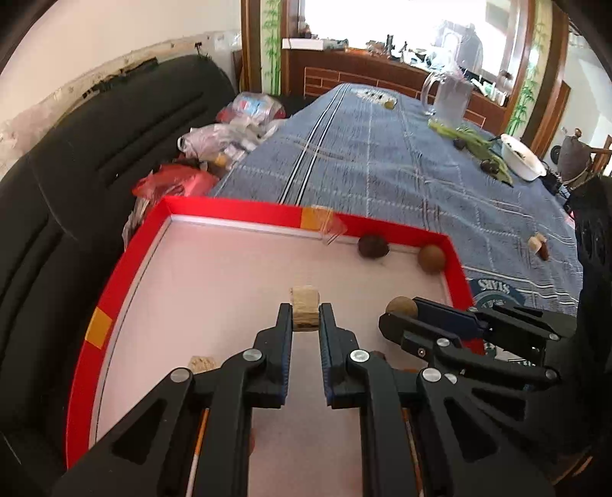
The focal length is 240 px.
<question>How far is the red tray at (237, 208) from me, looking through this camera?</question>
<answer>18.3 cm</answer>
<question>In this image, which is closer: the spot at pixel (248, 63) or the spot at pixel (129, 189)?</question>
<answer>the spot at pixel (129, 189)</answer>
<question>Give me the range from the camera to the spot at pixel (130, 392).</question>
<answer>10.1 cm</answer>
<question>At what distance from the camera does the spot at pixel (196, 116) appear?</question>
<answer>80.0 cm</answer>
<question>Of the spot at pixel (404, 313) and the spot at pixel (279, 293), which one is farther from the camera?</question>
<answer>the spot at pixel (279, 293)</answer>
